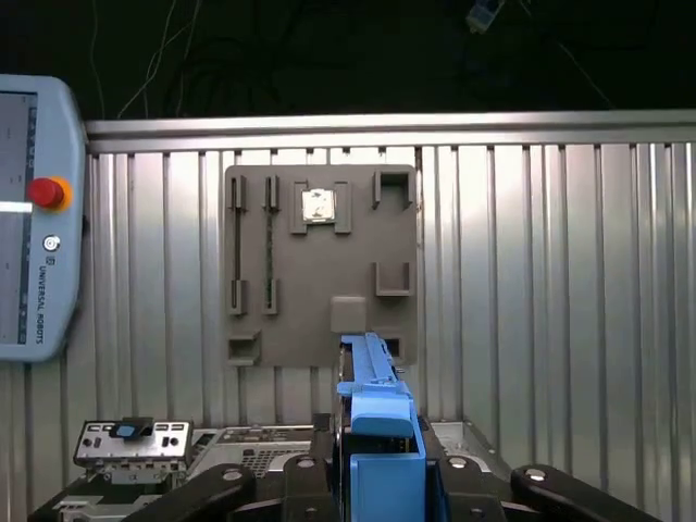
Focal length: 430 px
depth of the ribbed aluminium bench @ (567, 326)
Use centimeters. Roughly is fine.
approx. 47 centimeters
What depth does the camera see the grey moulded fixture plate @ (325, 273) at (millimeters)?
approx. 465 millimeters
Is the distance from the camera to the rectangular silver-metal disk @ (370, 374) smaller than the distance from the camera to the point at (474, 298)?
yep
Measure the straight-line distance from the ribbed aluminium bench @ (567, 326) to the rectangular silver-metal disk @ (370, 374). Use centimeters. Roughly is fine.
approx. 38 centimeters
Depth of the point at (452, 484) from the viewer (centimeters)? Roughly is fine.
approx. 10 centimeters
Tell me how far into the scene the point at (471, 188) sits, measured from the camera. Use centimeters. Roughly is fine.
approx. 48 centimeters
